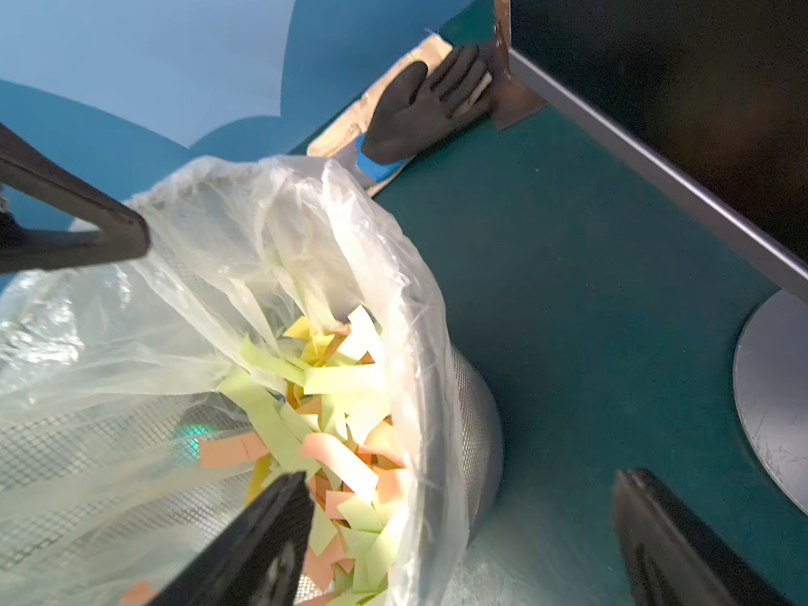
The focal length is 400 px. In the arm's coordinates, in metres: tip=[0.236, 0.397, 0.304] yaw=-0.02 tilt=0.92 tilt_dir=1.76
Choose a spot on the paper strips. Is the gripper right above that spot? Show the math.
Paper strips: pixel (329, 405)
Where the gripper would land: (544, 476)
Gap right in the image ≈ -0.166 m
Gap up in the image ≈ 0.049 m
Image right, in the arm's axes = (cos(yaw), sin(yaw)) = (cos(-0.02), sin(-0.02)) = (1.000, -0.020)
Image up, in the arm's axes = (-sin(yaw), cos(yaw)) = (0.020, 1.000)
Move = gap right × image right + gap up × image up = -0.166 × (1.000, -0.020) + 0.049 × (0.020, 1.000) = (-0.165, 0.052) m
New position = tip + move = (0.236, 0.397) + (-0.165, 0.052) = (0.071, 0.449) m
Length of the move = √((-0.165)² + 0.052²) = 0.173 m
Lined up (within 0.02 m)? 0.173 ≥ 0.02, so no
